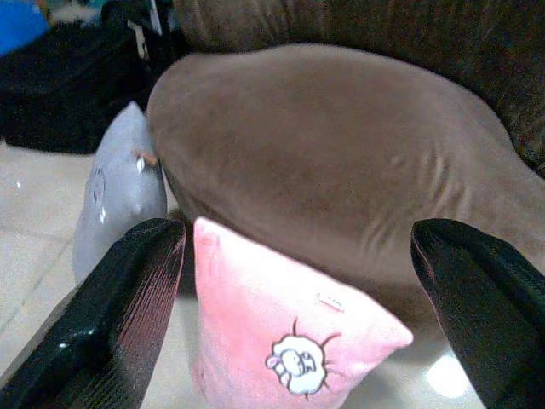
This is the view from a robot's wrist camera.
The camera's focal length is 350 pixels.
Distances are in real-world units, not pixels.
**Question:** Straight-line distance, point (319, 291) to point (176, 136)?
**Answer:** 0.342 m

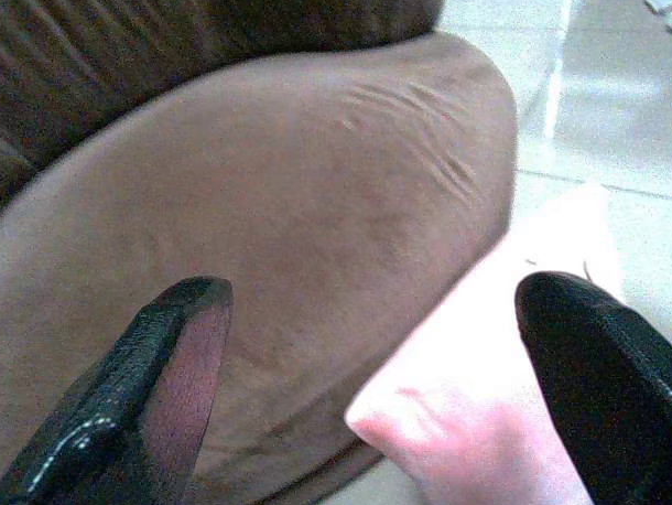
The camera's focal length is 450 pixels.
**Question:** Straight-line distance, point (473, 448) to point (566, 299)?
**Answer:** 0.272 m

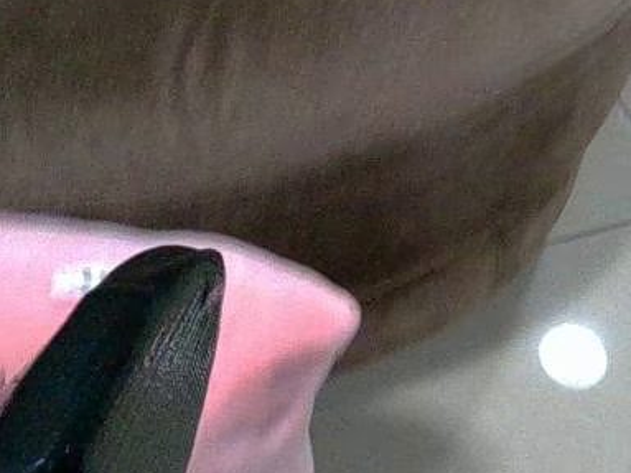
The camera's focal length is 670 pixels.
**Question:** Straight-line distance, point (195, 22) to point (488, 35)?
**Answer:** 0.136 m

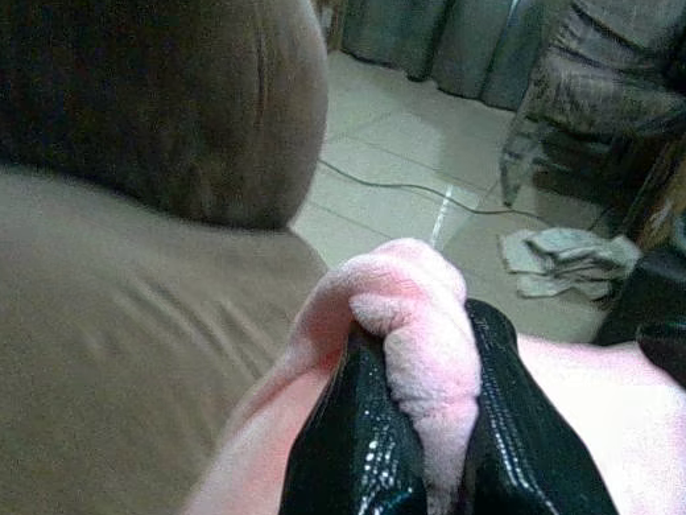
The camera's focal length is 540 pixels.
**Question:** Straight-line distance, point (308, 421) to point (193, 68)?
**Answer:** 0.458 m

